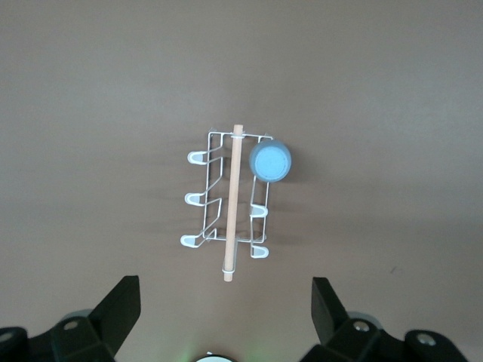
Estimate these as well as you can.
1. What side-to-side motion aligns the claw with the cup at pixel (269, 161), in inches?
2.0 inches right
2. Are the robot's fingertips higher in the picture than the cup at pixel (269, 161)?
no
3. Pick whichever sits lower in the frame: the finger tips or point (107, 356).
point (107, 356)
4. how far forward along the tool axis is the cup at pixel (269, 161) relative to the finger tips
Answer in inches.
11.8 inches
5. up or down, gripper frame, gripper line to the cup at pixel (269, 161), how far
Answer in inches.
2.8 inches up
